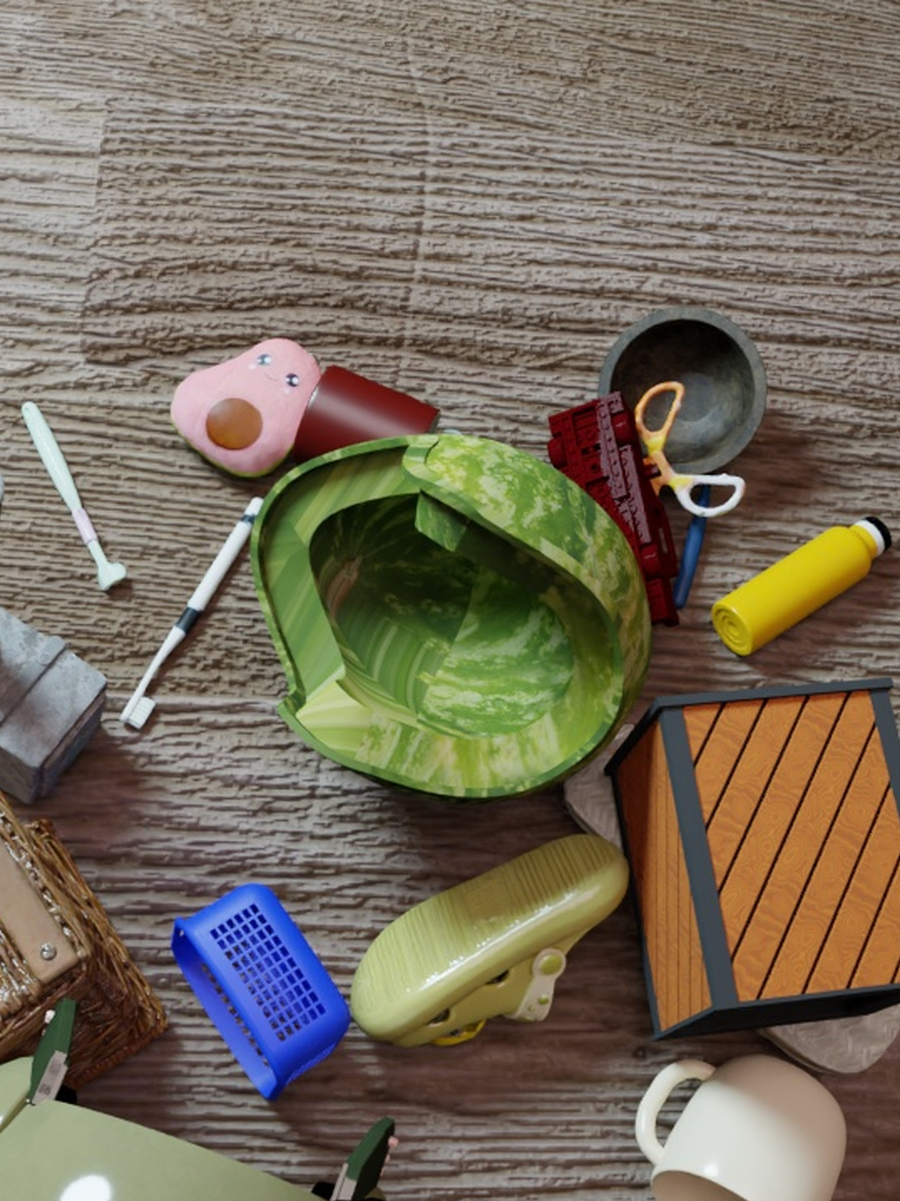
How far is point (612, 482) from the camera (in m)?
1.035
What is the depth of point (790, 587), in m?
1.071
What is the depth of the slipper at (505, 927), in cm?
94.3
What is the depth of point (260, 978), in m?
0.877
